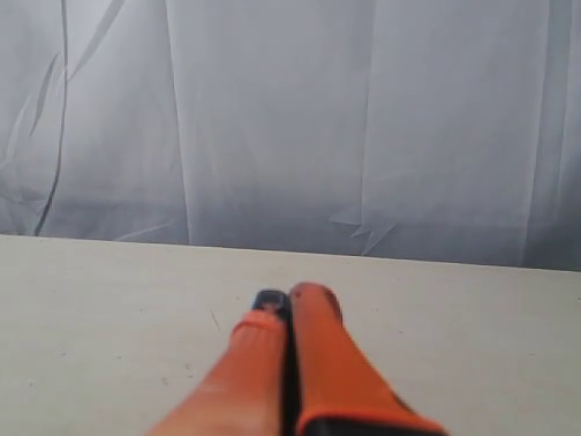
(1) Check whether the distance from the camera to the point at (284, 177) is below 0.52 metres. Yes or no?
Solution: no
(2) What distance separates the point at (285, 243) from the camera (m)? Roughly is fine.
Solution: ~0.82 metres
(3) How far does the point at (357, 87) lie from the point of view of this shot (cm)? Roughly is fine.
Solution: ~68 centimetres
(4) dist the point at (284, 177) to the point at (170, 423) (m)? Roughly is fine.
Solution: ~0.69 metres
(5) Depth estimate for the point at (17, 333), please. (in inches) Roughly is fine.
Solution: ~24 inches
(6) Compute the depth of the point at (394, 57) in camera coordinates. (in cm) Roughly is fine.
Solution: ~66 centimetres
